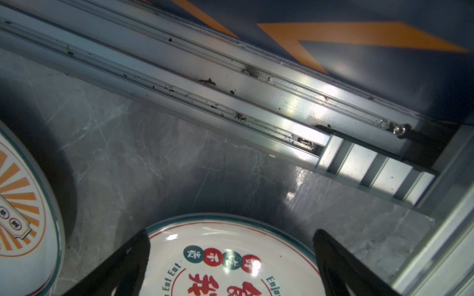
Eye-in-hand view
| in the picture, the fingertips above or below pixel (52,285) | Above |
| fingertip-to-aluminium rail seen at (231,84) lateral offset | Left by 2 millimetres |
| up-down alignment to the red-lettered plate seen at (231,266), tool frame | Down by 64 millimetres |
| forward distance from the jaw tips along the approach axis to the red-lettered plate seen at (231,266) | 21 millimetres |
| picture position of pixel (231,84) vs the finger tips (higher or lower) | Higher |
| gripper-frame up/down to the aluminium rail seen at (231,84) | Up by 70 millimetres |
